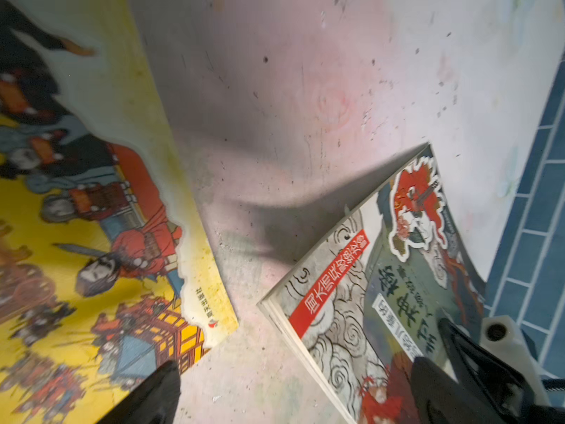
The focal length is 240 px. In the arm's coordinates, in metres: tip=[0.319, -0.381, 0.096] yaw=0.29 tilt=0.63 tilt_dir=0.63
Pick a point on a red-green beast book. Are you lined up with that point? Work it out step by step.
Red-green beast book: at (386, 275)
Where the gripper would land if lowered straight down: (228, 281)
Offset right in the picture ≈ 0.106 m
Offset up in the picture ≈ -0.006 m (measured parallel to the ground, though from here the point appears above the landing spot)
Picture right, in the arm's axes = (cos(yaw), sin(yaw)) = (cos(0.29), sin(0.29)) = (0.958, 0.286)
Picture up, in the arm's axes = (-sin(yaw), cos(yaw)) = (-0.286, 0.958)
Move = offset right × picture right + offset up × picture up = 0.106 × (0.958, 0.286) + (-0.006) × (-0.286, 0.958) = (0.103, 0.025) m
Goal = tip + move = (0.319, -0.381) + (0.103, 0.025) = (0.422, -0.356) m
Distance to move = √(0.103² + 0.025²) = 0.106 m
Lined up (within 0.02 m)? 0.106 ≥ 0.02, so no
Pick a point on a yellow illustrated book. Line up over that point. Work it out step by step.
Yellow illustrated book: at (56, 220)
Where the gripper would land if lowered straight down: (228, 281)
Offset right in the picture ≈ -0.069 m
Offset up in the picture ≈ 0.054 m
Picture right, in the arm's axes = (cos(yaw), sin(yaw)) = (cos(0.29), sin(0.29)) = (0.958, 0.286)
Picture up, in the arm's axes = (-sin(yaw), cos(yaw)) = (-0.286, 0.958)
Move = offset right × picture right + offset up × picture up = -0.069 × (0.958, 0.286) + 0.054 × (-0.286, 0.958) = (-0.082, 0.032) m
Goal = tip + move = (0.319, -0.381) + (-0.082, 0.032) = (0.237, -0.349) m
Distance to move = √((-0.082)² + 0.032²) = 0.088 m
Already lined up (within 0.02 m)? 0.088 ≥ 0.02, so no
